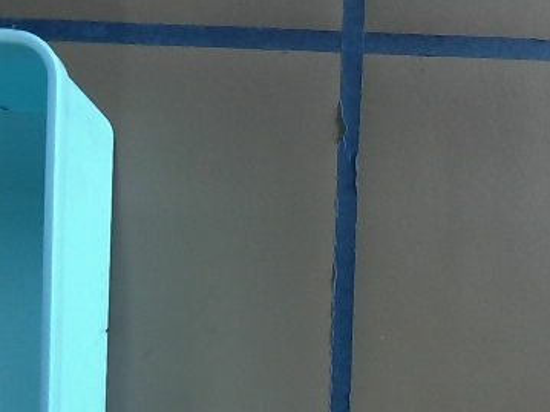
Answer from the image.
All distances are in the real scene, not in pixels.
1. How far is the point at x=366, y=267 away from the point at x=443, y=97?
roughly 9.0 cm
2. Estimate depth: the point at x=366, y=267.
roughly 34.1 cm
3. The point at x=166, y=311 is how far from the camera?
roughly 34.4 cm
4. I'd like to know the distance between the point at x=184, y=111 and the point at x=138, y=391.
roughly 13.7 cm
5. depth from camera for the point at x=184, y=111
roughly 34.7 cm
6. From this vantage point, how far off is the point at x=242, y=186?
roughly 34.5 cm
